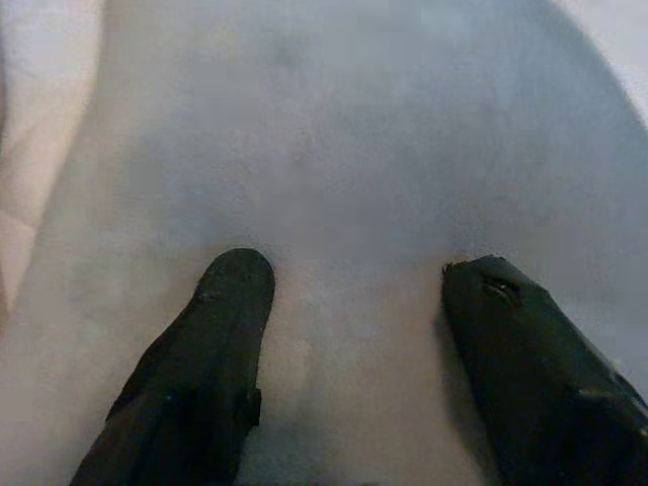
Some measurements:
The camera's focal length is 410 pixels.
| range to the spot at column 175, row 112 | 118 millimetres |
| range to the spot at column 443, row 280 | 103 millimetres |
| range to the spot at column 629, row 180 | 113 millimetres |
| range to the spot at column 142, row 312 | 98 millimetres |
